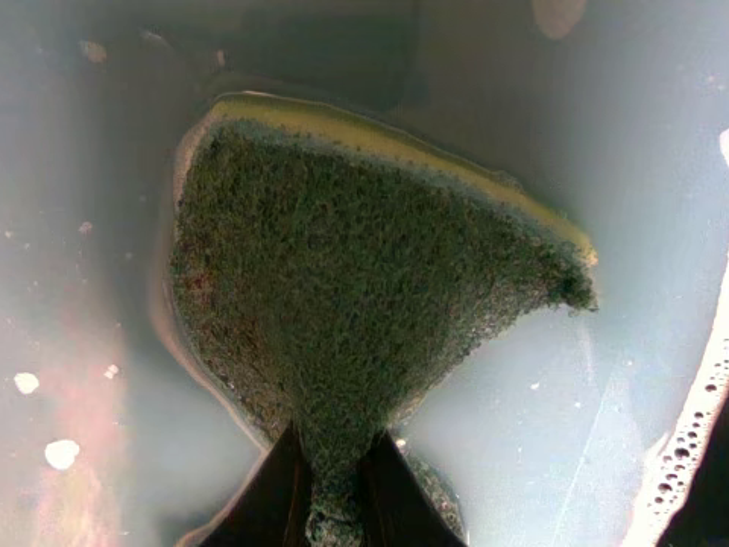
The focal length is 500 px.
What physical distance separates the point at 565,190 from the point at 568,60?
2.2 centimetres

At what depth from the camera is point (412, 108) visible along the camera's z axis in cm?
8.2

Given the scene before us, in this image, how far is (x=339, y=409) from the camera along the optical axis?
0.079 meters

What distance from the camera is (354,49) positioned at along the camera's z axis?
0.255 ft

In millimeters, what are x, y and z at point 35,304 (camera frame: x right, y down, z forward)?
(-62, 6, 88)

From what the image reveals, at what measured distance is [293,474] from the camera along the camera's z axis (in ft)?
0.235

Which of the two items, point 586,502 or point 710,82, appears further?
point 586,502

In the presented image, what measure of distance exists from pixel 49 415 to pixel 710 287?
137 mm

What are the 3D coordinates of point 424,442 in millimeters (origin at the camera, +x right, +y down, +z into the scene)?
(13, 37, 110)

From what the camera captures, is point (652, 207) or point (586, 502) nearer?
point (652, 207)

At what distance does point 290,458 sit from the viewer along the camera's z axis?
0.250 ft

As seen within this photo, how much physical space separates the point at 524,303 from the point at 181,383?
6.6 centimetres

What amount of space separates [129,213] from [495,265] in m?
0.062

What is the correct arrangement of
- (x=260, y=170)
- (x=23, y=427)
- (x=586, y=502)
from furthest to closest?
(x=586, y=502), (x=23, y=427), (x=260, y=170)

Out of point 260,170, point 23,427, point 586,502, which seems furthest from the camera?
point 586,502

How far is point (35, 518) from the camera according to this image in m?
0.107

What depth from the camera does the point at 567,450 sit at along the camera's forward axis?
11.3 cm

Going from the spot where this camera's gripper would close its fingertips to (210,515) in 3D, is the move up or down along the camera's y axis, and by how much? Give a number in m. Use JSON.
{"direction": "down", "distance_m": 0.022}

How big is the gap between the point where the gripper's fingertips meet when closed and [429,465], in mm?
29

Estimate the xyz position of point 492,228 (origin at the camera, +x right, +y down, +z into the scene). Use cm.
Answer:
(2.0, -0.7, 7.9)

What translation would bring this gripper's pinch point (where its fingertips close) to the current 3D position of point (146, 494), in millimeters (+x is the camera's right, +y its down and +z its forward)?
(-42, 16, 12)

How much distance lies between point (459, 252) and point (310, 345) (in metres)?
0.028

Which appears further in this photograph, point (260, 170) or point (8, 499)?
point (8, 499)

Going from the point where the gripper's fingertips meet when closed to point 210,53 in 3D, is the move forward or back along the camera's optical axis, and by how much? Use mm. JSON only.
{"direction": "back", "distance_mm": 20}

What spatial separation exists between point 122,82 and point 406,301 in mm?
57

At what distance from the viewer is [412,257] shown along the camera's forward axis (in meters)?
0.079

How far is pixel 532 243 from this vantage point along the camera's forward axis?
8.1 centimetres
